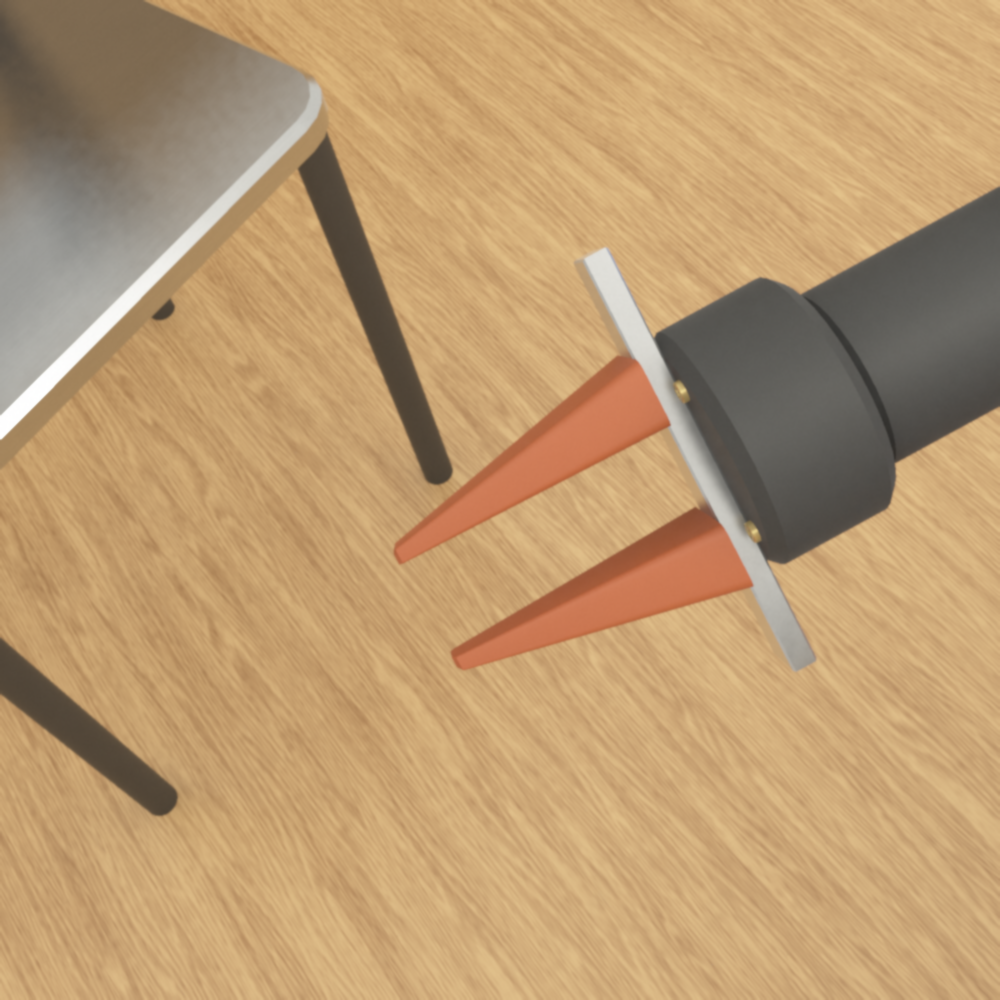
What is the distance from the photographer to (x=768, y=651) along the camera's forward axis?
3.673 ft

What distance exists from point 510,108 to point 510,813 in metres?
0.791

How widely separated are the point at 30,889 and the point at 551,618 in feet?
3.176

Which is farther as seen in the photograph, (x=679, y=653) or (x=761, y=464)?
(x=679, y=653)

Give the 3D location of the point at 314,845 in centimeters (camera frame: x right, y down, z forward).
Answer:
(-15.1, 28.1, 110.0)

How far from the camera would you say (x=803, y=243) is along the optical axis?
1.327m

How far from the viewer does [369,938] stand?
1055 mm

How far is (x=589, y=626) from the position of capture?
0.292m

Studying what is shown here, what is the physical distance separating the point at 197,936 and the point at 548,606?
884 millimetres

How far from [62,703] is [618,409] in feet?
2.516

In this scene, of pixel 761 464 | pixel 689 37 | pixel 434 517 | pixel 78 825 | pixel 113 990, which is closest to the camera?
pixel 761 464

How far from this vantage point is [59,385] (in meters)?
0.796

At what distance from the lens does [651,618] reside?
1.152m

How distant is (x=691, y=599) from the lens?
0.949 feet

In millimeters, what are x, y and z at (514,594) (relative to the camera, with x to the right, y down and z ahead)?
(13, 83, 1185)

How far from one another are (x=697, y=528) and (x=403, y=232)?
1.174m

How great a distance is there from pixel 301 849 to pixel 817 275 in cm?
71.5

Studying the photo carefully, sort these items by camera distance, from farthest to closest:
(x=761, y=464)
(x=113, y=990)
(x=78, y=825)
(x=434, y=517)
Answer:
(x=78, y=825) → (x=113, y=990) → (x=434, y=517) → (x=761, y=464)

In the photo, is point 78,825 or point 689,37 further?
point 689,37

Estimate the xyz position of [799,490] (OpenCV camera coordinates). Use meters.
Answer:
(0.060, -0.002, 0.272)

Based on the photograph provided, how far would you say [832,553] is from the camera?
3.788 ft

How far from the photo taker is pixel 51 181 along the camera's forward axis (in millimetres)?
872

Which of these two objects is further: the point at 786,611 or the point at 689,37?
the point at 689,37
